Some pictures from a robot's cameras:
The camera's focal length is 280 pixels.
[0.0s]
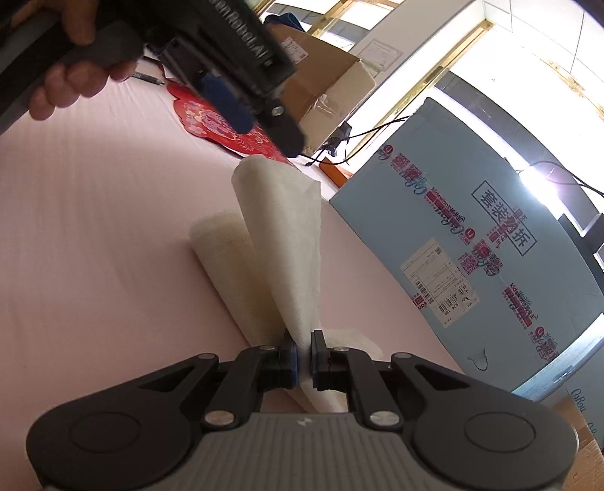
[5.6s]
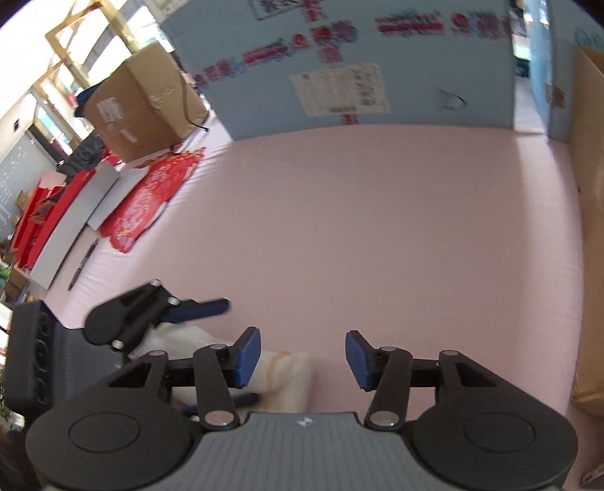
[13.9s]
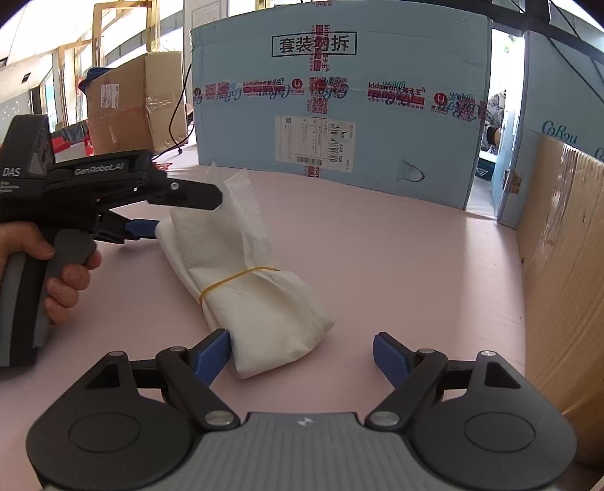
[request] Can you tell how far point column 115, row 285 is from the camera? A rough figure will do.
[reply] 0.21 meters
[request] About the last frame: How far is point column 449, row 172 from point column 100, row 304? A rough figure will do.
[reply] 0.42 meters
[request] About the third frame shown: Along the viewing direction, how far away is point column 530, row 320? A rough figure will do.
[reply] 0.17 meters
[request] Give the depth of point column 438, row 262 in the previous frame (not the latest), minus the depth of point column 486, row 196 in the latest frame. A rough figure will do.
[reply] -0.18 meters
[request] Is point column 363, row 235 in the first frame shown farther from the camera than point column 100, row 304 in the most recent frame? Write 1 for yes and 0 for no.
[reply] 1
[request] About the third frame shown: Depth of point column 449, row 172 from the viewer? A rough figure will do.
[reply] 0.32 meters
